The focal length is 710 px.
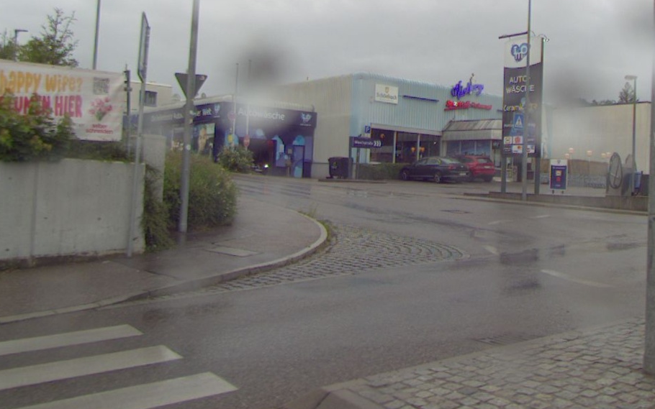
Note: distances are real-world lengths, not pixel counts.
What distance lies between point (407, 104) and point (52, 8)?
23.1 m

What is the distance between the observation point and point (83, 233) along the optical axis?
32.9 feet

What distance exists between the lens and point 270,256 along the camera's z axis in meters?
10.4

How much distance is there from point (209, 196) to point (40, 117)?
4.01 m

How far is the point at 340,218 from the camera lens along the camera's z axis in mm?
16083

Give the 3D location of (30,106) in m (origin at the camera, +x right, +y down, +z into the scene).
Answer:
(-4.09, -1.31, 9.91)

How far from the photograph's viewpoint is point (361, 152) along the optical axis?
4281cm

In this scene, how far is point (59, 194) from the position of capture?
984cm

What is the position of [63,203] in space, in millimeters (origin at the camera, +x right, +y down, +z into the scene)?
(-3587, -22, 9894)

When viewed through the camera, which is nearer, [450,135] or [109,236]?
[109,236]

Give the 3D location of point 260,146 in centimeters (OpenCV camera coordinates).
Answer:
(-437, -367, 4665)

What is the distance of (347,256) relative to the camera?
1074 centimetres

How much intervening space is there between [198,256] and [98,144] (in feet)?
10.2

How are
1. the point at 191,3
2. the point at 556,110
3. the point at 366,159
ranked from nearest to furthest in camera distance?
1. the point at 191,3
2. the point at 366,159
3. the point at 556,110

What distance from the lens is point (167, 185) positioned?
1248 cm

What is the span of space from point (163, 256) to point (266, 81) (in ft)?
137

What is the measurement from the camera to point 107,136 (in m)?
10.5

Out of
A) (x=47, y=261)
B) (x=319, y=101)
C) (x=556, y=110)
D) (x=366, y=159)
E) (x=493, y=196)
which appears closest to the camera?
(x=47, y=261)

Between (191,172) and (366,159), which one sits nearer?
(191,172)

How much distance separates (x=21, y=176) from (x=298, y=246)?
4206 millimetres

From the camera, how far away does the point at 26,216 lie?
9.63 m

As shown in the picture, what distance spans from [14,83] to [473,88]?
41134 millimetres

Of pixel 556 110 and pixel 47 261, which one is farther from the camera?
pixel 556 110
